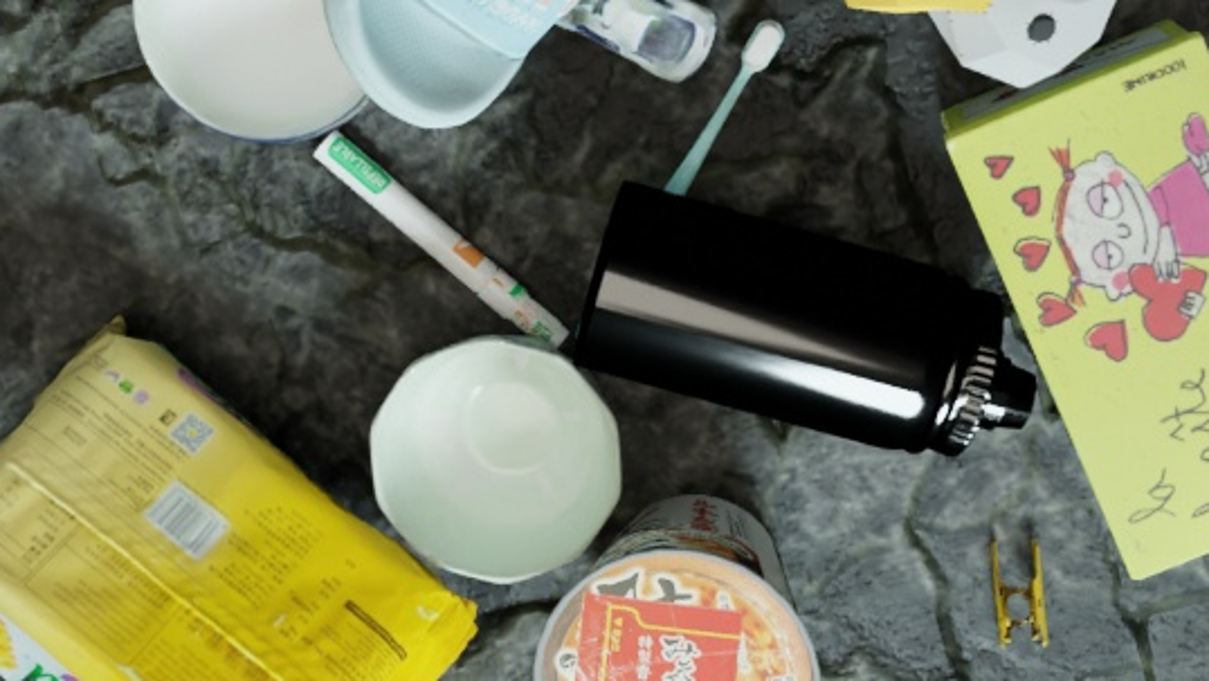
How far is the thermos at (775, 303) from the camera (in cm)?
92.5
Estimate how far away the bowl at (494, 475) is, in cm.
96.6
